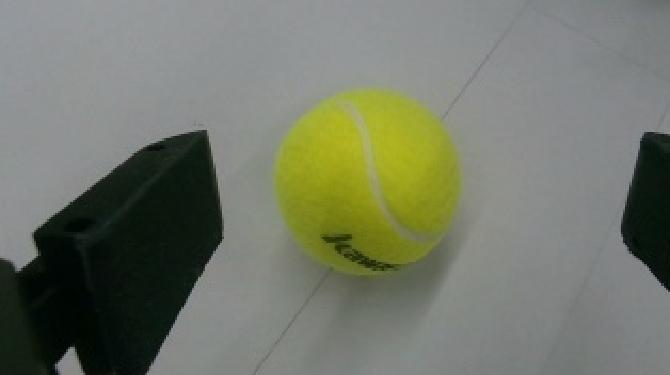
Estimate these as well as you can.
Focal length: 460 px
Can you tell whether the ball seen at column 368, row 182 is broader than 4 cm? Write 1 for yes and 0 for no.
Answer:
1
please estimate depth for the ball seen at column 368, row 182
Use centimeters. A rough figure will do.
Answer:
The depth is 14 cm.
